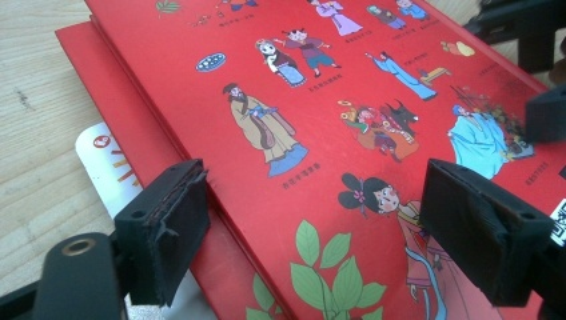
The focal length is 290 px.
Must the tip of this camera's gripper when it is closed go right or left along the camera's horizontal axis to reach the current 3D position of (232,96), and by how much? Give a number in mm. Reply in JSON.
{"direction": "left", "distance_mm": 29}

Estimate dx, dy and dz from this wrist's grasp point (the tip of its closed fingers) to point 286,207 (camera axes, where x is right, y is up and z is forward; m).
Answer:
(-0.009, -0.007, -0.023)

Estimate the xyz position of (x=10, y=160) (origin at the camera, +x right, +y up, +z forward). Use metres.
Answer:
(-0.119, 0.000, 0.125)

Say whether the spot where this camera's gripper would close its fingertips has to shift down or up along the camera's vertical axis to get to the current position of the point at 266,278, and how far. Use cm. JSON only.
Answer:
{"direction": "down", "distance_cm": 2.6}

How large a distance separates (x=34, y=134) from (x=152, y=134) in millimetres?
73

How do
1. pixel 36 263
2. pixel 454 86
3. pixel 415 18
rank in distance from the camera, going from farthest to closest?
pixel 415 18 > pixel 454 86 > pixel 36 263

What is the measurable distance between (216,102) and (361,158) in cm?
5.7

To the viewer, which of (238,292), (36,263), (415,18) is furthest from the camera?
(415,18)

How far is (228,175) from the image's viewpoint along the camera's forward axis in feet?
0.308

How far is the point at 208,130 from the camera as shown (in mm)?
101

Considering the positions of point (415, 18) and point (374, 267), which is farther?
point (415, 18)

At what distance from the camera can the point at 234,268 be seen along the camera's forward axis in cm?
8.7

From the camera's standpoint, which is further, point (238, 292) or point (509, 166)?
point (509, 166)

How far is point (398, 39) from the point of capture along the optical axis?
0.157m

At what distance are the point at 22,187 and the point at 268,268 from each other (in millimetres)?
114

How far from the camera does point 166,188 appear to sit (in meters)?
0.072

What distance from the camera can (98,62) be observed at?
0.127 metres

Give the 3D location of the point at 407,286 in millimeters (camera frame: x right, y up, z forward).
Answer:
(36, -37, 84)

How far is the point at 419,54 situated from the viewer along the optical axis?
151 millimetres

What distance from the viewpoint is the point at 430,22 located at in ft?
0.559

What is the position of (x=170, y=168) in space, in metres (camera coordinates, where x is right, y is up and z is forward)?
(-0.033, -0.002, 0.085)

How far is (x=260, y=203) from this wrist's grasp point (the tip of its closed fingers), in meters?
0.029

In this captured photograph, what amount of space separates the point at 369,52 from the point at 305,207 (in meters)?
0.094

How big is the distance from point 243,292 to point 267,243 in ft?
0.052

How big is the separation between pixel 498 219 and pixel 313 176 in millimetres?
51

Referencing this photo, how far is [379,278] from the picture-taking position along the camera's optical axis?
0.084 meters

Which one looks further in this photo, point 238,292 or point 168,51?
point 168,51
